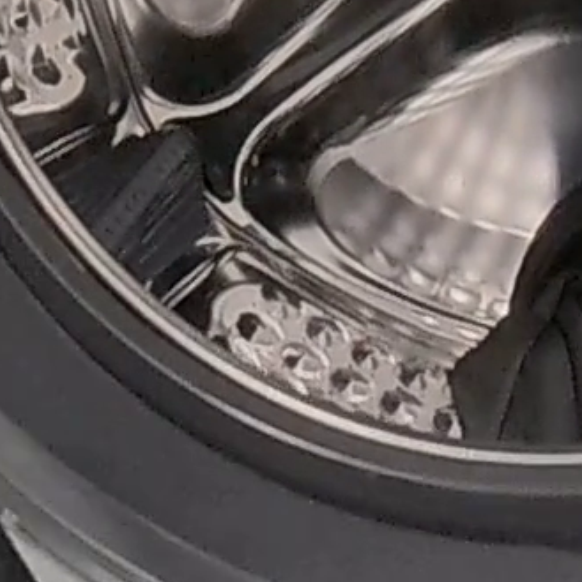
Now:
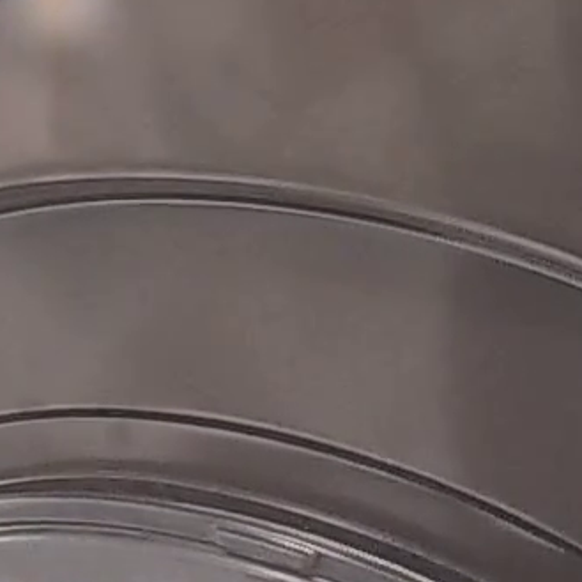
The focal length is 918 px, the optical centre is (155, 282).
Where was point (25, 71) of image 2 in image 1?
out of view
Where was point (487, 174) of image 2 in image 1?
out of view
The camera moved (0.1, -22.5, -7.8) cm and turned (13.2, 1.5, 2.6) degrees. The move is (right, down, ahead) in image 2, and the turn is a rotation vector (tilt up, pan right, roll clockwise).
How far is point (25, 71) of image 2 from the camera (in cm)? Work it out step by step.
Same point in image 1: out of view, so can't triangulate
Depth: about 16.5 cm
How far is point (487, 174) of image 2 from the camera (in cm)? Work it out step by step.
Same point in image 1: out of view, so can't triangulate
Depth: about 13.3 cm
